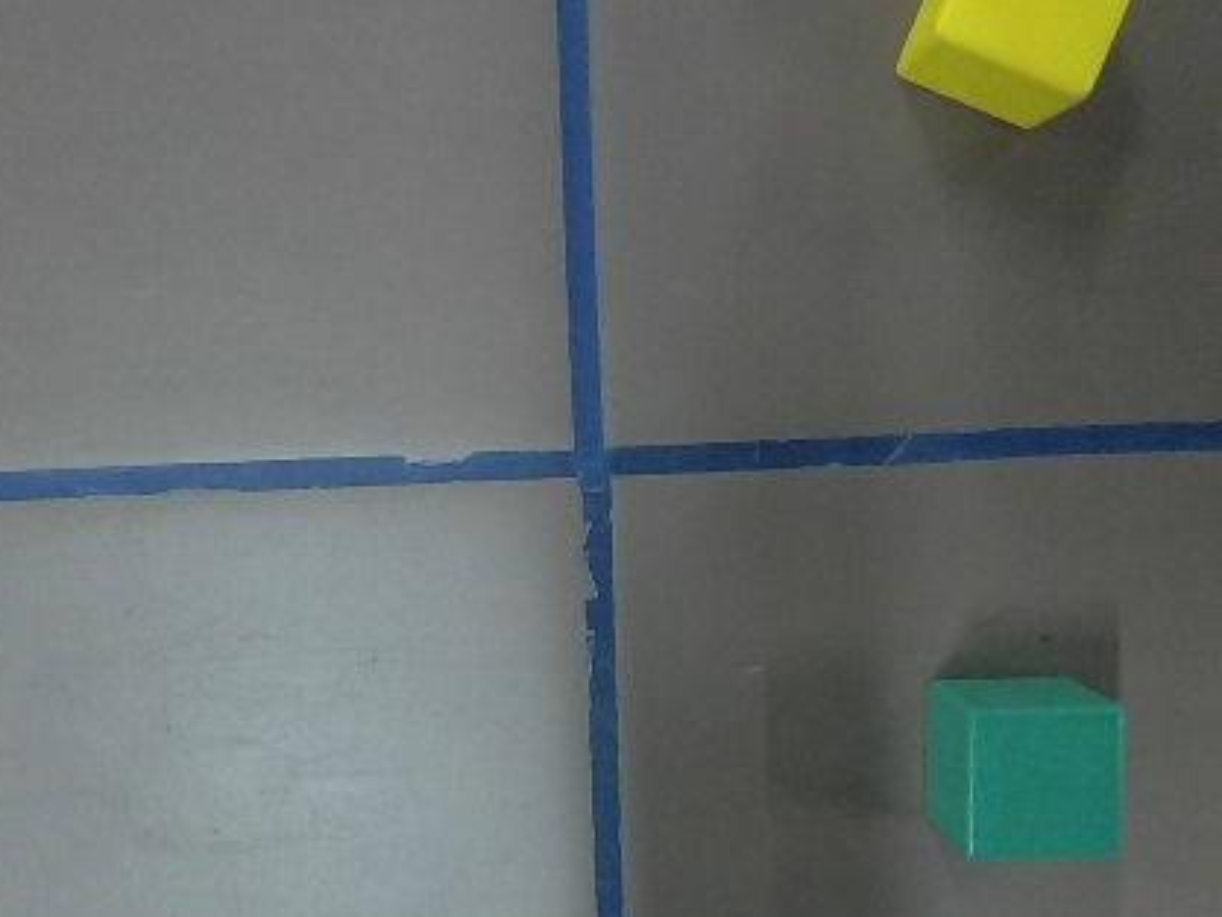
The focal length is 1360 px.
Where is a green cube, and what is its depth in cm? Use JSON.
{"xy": [1027, 757], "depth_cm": 42.4}
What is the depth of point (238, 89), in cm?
43.8
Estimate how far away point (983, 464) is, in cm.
45.8
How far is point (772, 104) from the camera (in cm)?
43.9
